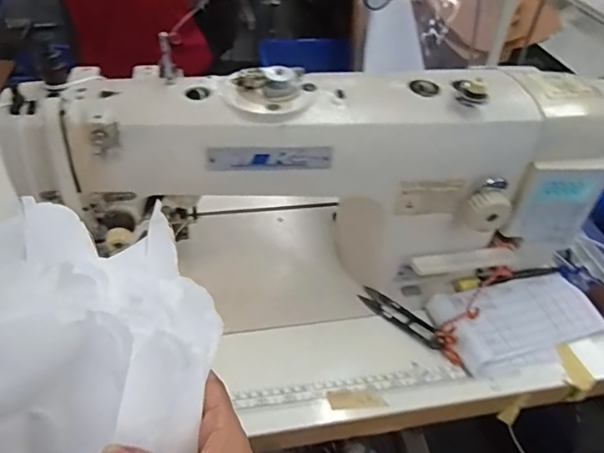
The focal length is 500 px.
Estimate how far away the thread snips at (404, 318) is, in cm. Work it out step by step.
Edge pixels: (357, 294), (441, 347)
Real size ~ 10.5 cm
Size in the image = sqrt((441 - 357)**2 + (347 - 294)**2) = 99 px
Depth = focal length * real size / size in the image = 500 * 10.5 / 99 = 53.0 cm
